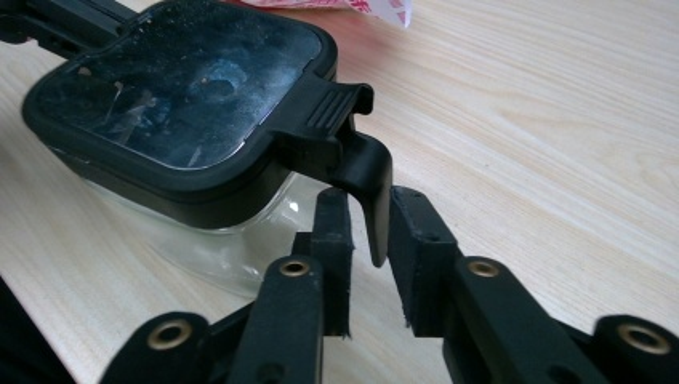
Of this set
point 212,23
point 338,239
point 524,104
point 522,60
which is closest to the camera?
point 338,239

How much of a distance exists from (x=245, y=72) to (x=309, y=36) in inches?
1.04

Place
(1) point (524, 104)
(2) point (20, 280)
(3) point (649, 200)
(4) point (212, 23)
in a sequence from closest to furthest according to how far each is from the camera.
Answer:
(4) point (212, 23) < (2) point (20, 280) < (3) point (649, 200) < (1) point (524, 104)

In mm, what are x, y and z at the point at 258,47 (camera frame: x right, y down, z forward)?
(-25, -46, 110)

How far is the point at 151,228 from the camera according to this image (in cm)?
17.1

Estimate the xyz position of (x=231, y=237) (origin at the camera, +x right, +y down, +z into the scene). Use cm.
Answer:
(-5.2, 2.2, 16.7)

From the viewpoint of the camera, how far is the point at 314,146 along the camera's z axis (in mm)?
95

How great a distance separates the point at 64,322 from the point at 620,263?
247 mm

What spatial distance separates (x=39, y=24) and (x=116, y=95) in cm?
6.2

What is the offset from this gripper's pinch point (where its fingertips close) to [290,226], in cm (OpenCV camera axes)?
(-3.3, 1.1, 5.9)

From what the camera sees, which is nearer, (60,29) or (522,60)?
(60,29)

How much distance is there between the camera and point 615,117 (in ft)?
0.704

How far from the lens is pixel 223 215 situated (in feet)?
0.306

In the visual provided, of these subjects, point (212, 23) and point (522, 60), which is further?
point (522, 60)

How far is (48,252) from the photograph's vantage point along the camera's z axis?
164 millimetres

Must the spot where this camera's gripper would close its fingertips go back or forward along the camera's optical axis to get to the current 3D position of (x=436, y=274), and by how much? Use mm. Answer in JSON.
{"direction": "back", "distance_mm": 39}

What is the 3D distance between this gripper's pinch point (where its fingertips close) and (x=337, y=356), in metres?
0.065

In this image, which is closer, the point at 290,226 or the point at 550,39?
the point at 290,226

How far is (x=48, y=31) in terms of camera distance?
0.409 feet

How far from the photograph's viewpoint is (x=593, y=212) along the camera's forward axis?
176 millimetres

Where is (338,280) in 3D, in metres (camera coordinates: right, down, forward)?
(0.000, 0.019, 0.074)

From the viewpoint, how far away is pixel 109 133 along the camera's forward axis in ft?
0.292

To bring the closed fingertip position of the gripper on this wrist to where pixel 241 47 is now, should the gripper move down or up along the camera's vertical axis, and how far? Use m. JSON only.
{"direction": "up", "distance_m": 0.052}

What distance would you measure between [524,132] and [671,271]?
9.7 centimetres

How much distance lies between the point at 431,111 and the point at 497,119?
0.132 ft

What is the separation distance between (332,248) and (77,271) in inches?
5.83

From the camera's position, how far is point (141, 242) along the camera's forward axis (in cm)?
16.7
